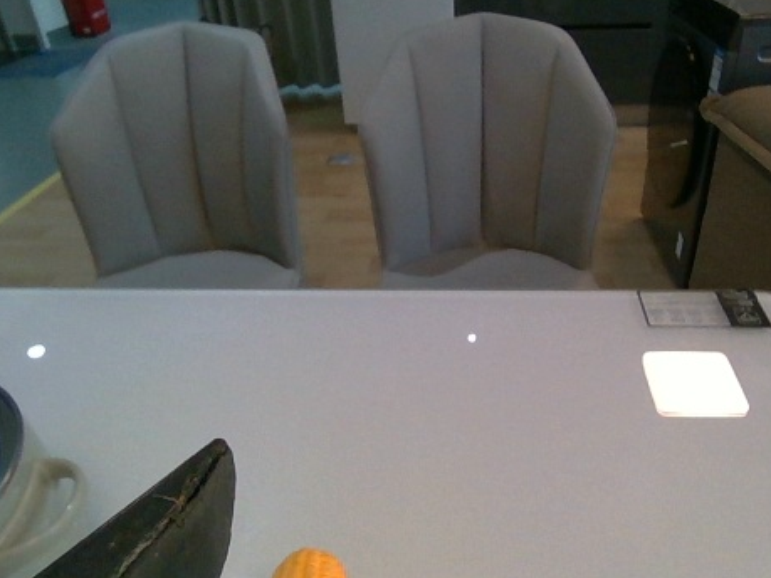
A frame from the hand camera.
Q1. How far forward of the tool tip is the pot handle at column 19, row 545, along the tool axis? Give it in cm. Leave out the unit.
A1. 16.7

Q2. End effector frame, image vertical: up or down toward the pot handle at column 19, row 545?
A2. down

Q3. What left-right shift would put the TCP in line with the pot handle at column 19, row 545? Give it in cm.
A3. left 23.8

